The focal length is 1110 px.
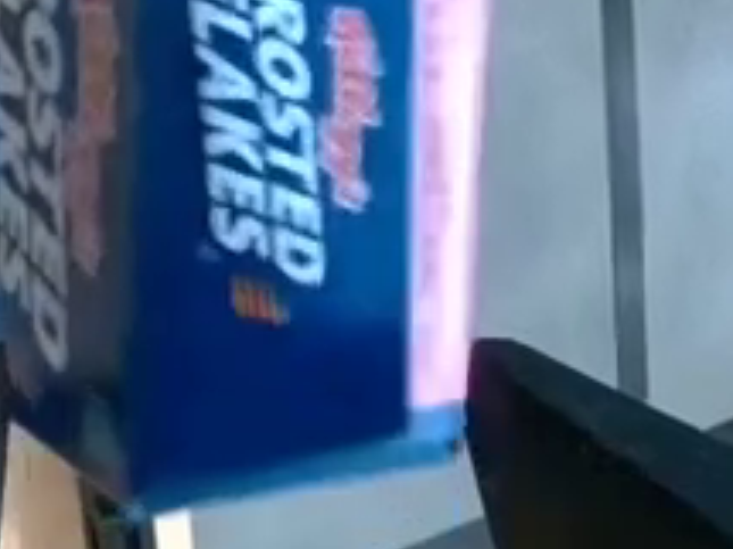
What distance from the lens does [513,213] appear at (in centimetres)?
175.2

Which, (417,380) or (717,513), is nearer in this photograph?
(717,513)

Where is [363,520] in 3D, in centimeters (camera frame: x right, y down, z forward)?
(-1.3, 34.7, 163.2)

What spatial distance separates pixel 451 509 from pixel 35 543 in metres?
1.394

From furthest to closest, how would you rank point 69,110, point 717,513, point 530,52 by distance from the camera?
point 530,52
point 69,110
point 717,513

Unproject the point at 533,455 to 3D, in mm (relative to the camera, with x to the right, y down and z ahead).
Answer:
(13, 15, 96)

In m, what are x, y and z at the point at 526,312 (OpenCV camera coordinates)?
(0.235, 0.054, 1.799)

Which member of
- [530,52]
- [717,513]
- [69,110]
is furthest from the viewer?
[530,52]

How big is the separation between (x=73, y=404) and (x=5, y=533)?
11.70 inches

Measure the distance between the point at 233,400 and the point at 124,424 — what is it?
1.0cm

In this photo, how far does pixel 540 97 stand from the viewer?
175.4cm

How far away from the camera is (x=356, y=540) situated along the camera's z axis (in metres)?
1.628

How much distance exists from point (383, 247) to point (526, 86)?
65.35 inches

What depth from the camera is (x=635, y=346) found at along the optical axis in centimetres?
197.3

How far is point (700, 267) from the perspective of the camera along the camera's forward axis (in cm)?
205.3

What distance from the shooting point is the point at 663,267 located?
1989 millimetres

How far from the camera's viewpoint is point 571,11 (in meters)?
1.771

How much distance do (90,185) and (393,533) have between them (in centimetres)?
161.1

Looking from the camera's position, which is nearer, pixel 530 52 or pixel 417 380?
pixel 417 380

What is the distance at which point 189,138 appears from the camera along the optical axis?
99 mm

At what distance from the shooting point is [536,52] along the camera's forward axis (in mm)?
1736

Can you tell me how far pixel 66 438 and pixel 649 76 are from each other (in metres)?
1.886
